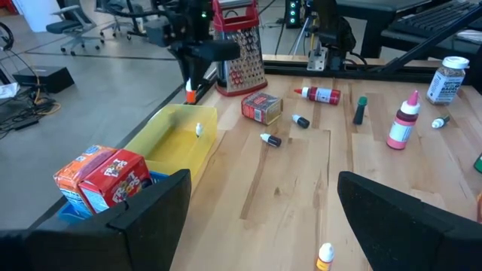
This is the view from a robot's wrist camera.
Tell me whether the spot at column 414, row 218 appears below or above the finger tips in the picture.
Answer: below
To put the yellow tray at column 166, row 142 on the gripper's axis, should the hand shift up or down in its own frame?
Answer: down
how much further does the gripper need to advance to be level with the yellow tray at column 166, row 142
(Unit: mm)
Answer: 359 mm
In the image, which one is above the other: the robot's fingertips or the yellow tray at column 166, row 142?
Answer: the yellow tray at column 166, row 142
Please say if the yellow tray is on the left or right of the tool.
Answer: left
